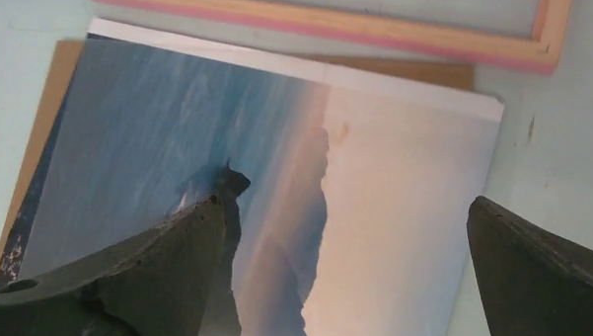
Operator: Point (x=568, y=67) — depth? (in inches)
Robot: The camera is 11.2 in from point (x=568, y=67).
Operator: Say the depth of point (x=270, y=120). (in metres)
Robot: The depth is 0.358 m.
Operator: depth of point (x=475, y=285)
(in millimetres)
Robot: It's about 282 mm away.
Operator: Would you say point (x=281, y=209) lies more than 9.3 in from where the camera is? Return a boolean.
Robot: true
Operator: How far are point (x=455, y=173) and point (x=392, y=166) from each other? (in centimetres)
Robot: I'd say 4.7 cm.
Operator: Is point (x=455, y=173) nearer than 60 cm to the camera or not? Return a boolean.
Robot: true
